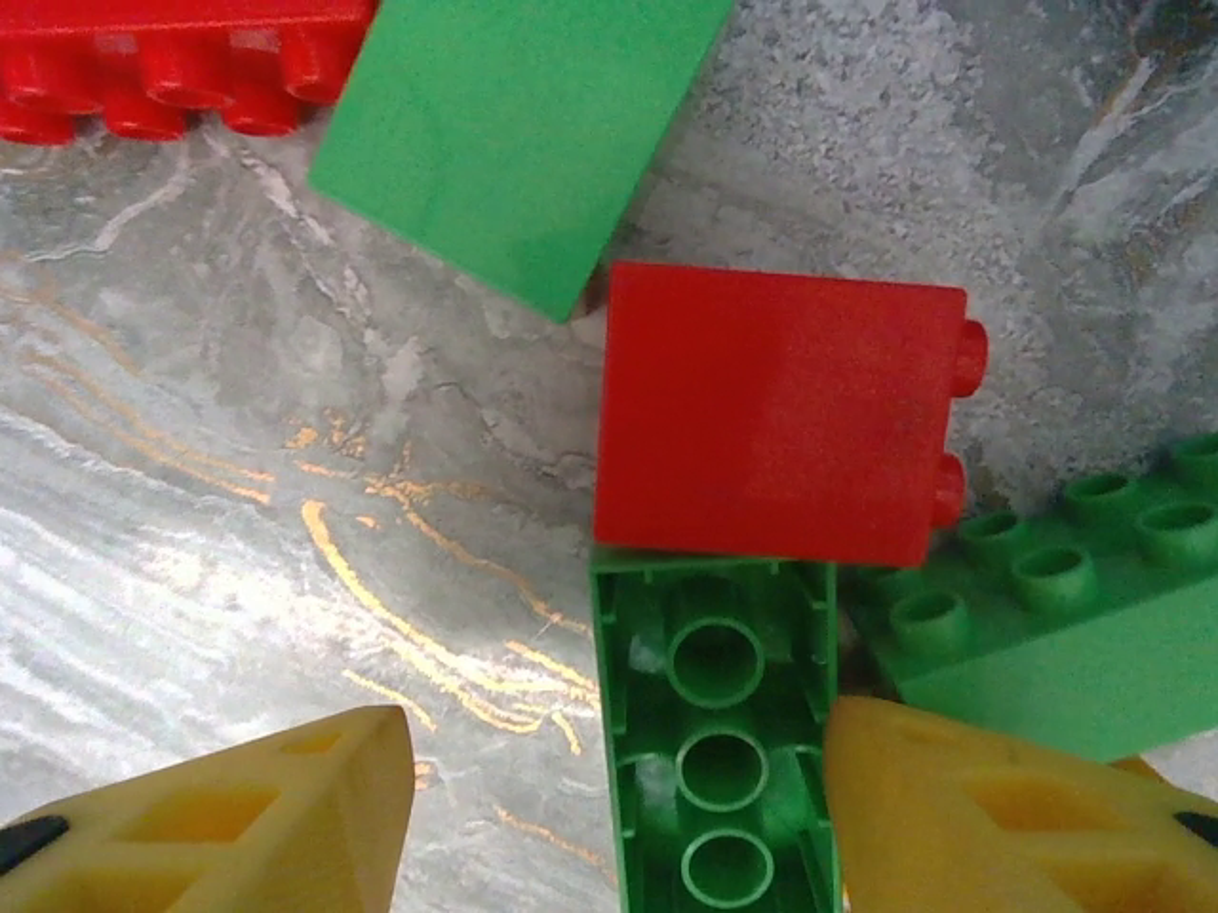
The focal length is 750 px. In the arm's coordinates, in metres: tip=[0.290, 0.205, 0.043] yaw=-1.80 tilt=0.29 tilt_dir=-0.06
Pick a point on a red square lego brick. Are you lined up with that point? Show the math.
Red square lego brick: pixel (771, 419)
Where the gripper would land: (622, 708)
Error right in the image ~ 0.018 m
Error up in the image ~ 0.040 m
Image right, in the arm's axes = (cos(yaw), sin(yaw)) = (cos(-1.80), sin(-1.80)) = (-0.227, -0.974)
Image up, in the arm's axes = (-sin(yaw), cos(yaw)) = (0.974, -0.227)
Move = error right * image right + error up * image up = 0.018 * (-0.227, -0.974) + 0.040 * (0.974, -0.227) = (0.035, -0.027) m
New position = tip + move = (0.290, 0.205) + (0.035, -0.027) = (0.325, 0.178) m
Length of the move = sqrt(0.035**2 + (-0.027)**2) = 0.044 m
Lined up (within 0.02 m)? 0.044 >= 0.02, so no
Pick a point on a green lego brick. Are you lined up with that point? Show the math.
Green lego brick: pixel (720, 761)
Where the gripper would land: (622, 708)
Error right in the image ~ 0.014 m
Error up in the image ~ -0.011 m
Image right, in the arm's axes = (cos(yaw), sin(yaw)) = (cos(-1.80), sin(-1.80)) = (-0.227, -0.974)
Image up, in the arm's axes = (-sin(yaw), cos(yaw)) = (0.974, -0.227)
Move = error right * image right + error up * image up = 0.014 * (-0.227, -0.974) + (-0.011) * (0.974, -0.227) = (-0.014, -0.011) m
New position = tip + move = (0.290, 0.205) + (-0.014, -0.011) = (0.276, 0.194) m
Length of the move = sqrt((-0.014)**2 + (-0.011)**2) = 0.018 m
Lined up (within 0.02 m)? 0.018 < 0.02, so yes
